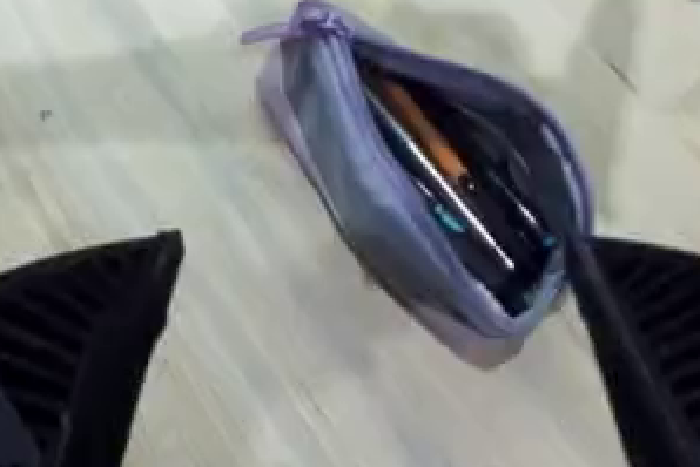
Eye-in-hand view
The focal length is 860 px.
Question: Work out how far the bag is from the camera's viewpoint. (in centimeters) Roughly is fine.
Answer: ~45 centimeters

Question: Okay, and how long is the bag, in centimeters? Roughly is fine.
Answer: ~21 centimeters

